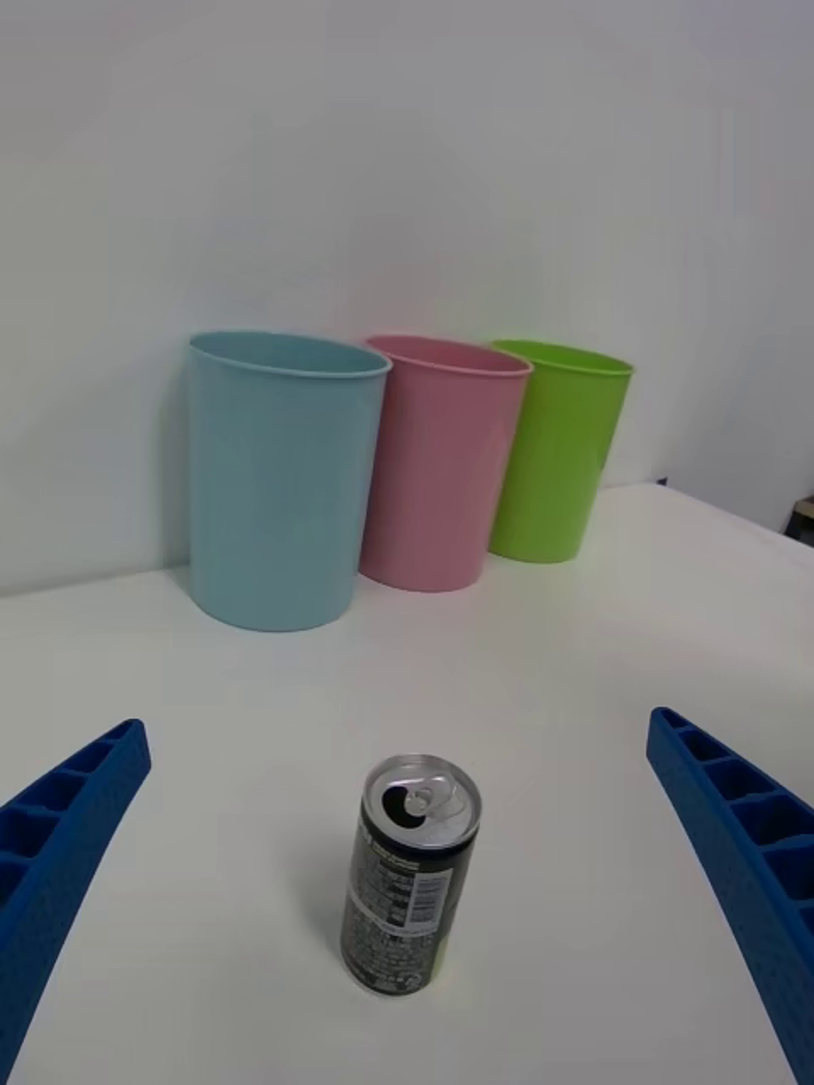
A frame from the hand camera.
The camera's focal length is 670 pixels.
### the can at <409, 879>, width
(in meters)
I'd estimate 0.051 meters.

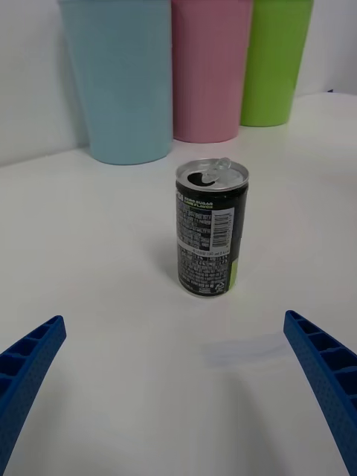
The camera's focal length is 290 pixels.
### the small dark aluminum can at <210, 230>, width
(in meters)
I'd estimate 0.050 meters.

